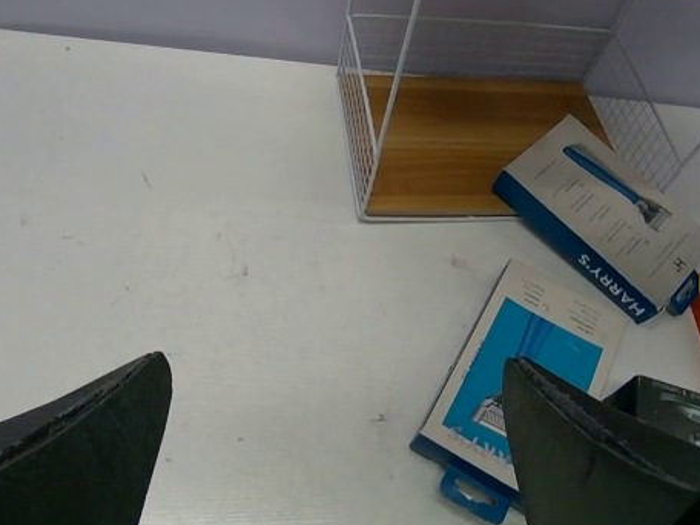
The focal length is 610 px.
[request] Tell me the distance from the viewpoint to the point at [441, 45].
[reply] Its depth is about 25.8 inches.
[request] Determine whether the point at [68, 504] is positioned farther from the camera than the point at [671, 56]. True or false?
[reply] false
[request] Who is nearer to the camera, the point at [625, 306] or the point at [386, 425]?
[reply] It's the point at [386, 425].
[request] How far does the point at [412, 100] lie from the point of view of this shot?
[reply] I'd estimate 25.7 inches.
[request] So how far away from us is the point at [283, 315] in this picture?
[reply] Around 19.6 inches.
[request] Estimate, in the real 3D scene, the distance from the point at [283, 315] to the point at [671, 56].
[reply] Around 21.0 inches.
